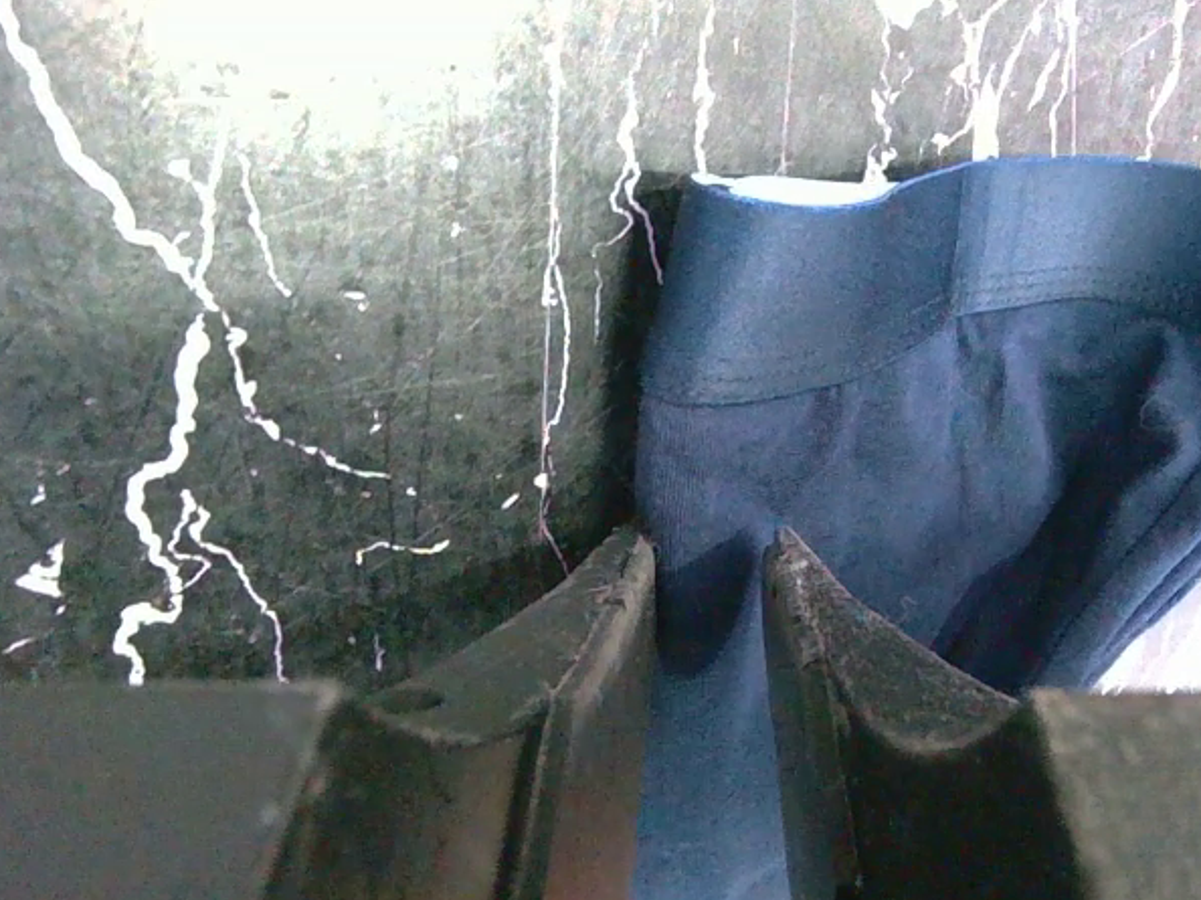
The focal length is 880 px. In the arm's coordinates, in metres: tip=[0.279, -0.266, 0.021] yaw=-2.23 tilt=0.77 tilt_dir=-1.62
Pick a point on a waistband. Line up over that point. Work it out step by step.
Waistband: at (807, 288)
Where the gripper would land: (703, 540)
Error right in the picture ≈ 0.019 m
Error up in the picture ≈ 0.041 m
Picture right, in the arm's axes = (cos(yaw), sin(yaw)) = (cos(-2.23), sin(-2.23)) = (-0.612, -0.790)
Picture up, in the arm's axes = (-sin(yaw), cos(yaw)) = (0.790, -0.612)
Move = error right · picture right + error up · picture up = 0.019 · (-0.612, -0.790) + 0.041 · (0.790, -0.612) = (0.021, -0.040) m
New position = tip + move = (0.279, -0.266) + (0.021, -0.040) = (0.300, -0.306) m
Distance to move = √(0.021² + (-0.040)²) = 0.045 m
Already lined up (within 0.02 m)? 0.045 ≥ 0.02, so no
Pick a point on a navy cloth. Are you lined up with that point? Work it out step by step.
Navy cloth: at (1003, 369)
Where the gripper would land: (703, 540)
Error right in the picture ≈ 0.070 m
Error up in the picture ≈ 0.016 m
Picture right, in the arm's axes = (cos(yaw), sin(yaw)) = (cos(-2.23), sin(-2.23)) = (-0.612, -0.790)
Picture up, in the arm's axes = (-sin(yaw), cos(yaw)) = (0.790, -0.612)
Move = error right · picture right + error up · picture up = 0.070 · (-0.612, -0.790) + 0.016 · (0.790, -0.612) = (-0.030, -0.065) m
New position = tip + move = (0.279, -0.266) + (-0.030, -0.065) = (0.249, -0.331) m
Distance to move = √((-0.030)² + (-0.065)²) = 0.072 m
Lined up (within 0.02 m)? 0.072 ≥ 0.02, so no
